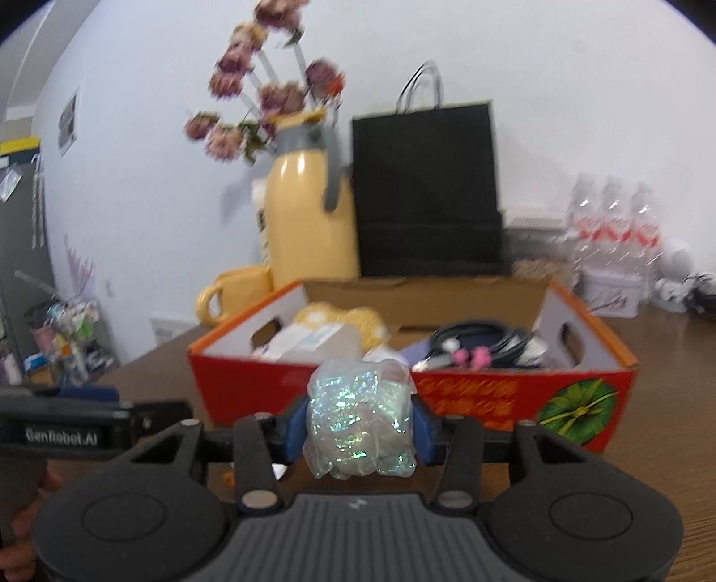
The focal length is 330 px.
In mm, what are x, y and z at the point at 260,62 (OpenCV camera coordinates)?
(-241, -643, 611)

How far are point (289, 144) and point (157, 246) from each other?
0.827 meters

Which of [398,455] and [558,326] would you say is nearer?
[398,455]

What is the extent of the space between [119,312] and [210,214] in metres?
0.867

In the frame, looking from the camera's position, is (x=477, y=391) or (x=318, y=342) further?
(x=318, y=342)

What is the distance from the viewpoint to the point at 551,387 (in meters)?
0.171

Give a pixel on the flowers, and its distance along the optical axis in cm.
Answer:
(264, 94), 43.0 cm

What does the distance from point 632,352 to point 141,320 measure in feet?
5.075

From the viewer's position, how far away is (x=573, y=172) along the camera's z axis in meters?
0.469

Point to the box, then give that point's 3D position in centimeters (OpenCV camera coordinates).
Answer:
(251, 385), at (-7.6, 4.5, 22.8)

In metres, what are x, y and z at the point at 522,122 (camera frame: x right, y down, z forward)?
(0.303, -0.368, 0.475)

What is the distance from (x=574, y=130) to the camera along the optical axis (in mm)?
437

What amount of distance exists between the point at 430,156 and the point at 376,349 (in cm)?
35.3

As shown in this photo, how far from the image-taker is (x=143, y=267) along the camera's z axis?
107.1 cm

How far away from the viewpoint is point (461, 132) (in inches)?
17.21

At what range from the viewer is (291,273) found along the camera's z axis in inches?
18.69

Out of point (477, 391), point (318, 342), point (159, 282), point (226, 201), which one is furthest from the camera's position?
point (159, 282)

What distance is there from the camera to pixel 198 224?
878mm

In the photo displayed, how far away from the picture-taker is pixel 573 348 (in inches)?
10.20
